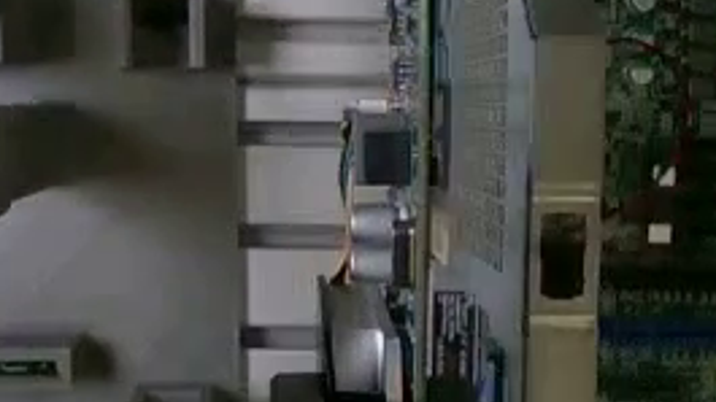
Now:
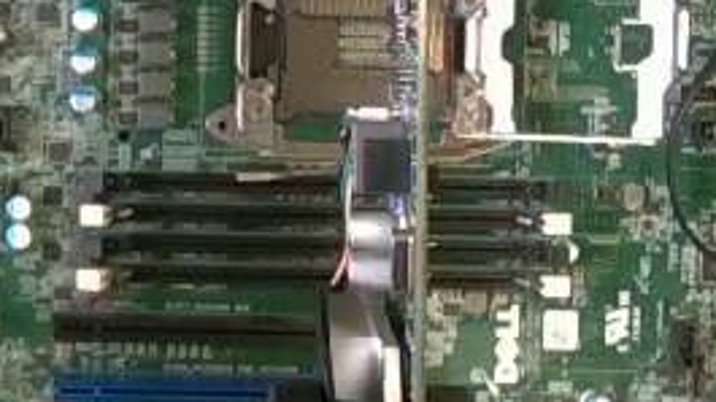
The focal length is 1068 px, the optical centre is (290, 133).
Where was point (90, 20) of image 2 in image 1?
[648, 1]
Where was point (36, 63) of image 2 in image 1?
hidden
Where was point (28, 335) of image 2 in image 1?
hidden
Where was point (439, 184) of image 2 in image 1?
out of view
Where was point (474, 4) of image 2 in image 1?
out of view
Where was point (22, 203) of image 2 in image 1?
hidden
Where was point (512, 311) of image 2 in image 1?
out of view
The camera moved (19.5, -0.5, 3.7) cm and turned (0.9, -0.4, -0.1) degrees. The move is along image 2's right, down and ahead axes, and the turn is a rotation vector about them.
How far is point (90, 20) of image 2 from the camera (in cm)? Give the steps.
Same point in image 1: (648, 1)
Lens distortion: small
With the camera's turn undone = (648, 1) rotated by (-0.9, 0.4, 0.1) degrees = (656, 18)
Parallax in x = 656 − 90 = 566 px
Pixels from centre = 656 − 290 = 366 px
Depth = (focal length × move right − pixels from centre × move ahead) / parallax = (1068 × 19.5 − 366 × 3.7) / 566 = (20826 − 1354.2) / 566 = 19471.8 / 566 = 34.4 cm
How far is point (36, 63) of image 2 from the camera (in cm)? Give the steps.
Same point in image 1: hidden, so can't triangulate
Depth by eye ≈ 35.0 cm
